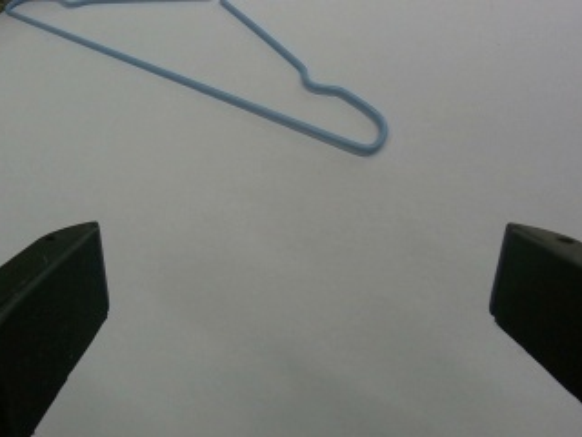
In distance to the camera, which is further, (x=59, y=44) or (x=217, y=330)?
(x=59, y=44)

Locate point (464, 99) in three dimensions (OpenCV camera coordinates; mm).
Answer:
(108, -74, 255)

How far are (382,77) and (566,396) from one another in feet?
0.666

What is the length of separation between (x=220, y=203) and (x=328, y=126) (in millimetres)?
85

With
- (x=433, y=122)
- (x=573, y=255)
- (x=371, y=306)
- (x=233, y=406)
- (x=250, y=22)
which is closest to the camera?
(x=573, y=255)

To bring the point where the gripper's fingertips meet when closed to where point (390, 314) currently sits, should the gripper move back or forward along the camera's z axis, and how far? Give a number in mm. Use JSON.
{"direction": "forward", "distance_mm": 71}

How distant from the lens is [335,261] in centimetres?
20.0

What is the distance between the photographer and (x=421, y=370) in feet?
0.555

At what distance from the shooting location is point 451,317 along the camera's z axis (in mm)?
181

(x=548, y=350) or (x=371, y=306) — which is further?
(x=371, y=306)

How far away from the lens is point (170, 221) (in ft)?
0.719

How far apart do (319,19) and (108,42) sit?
0.583 ft

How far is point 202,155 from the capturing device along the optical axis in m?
0.245

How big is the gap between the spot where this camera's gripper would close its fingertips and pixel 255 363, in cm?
8.6

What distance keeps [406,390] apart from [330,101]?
7.04 inches

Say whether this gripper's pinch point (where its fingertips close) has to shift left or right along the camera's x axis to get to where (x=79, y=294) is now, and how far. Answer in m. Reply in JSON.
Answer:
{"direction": "left", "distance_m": 0.042}

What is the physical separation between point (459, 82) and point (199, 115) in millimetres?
172

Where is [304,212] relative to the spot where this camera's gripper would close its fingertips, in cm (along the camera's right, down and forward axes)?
(0.7, -1.0, 10.4)

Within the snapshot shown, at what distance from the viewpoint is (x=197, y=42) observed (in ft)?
1.023

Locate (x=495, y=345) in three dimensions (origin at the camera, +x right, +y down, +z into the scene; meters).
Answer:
(0.086, 0.053, 0.173)

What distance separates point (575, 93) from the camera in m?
0.250

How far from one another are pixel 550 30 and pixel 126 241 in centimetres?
31.3

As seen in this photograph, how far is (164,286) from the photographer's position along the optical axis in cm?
19.7

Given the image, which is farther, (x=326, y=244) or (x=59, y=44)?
(x=59, y=44)

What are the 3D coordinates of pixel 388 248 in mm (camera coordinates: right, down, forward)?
(48, 15, 201)

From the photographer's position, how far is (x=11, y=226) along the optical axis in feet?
0.734

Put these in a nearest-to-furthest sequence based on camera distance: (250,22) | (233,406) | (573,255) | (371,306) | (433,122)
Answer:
(573,255), (233,406), (371,306), (433,122), (250,22)
